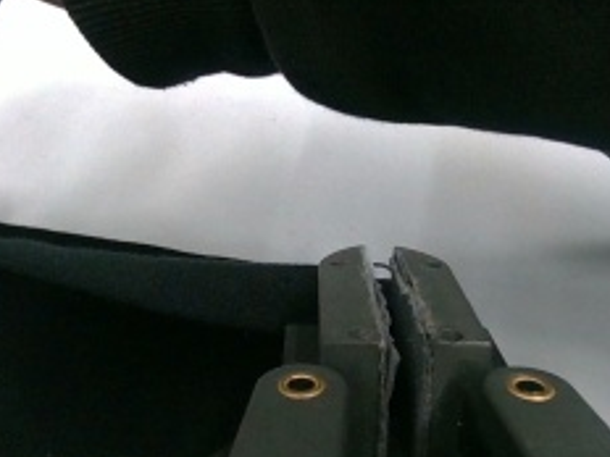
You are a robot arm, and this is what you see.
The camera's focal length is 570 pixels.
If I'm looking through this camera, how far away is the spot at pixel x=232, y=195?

The depth is 24.5 cm.

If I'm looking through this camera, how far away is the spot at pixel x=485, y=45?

The depth is 11.9 cm.

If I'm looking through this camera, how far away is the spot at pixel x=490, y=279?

The depth is 21.3 cm.

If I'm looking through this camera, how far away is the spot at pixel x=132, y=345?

The depth is 19.5 cm.

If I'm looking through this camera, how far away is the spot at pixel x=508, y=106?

The depth is 12.9 cm.

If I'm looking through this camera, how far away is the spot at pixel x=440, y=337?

The depth is 7.8 cm.

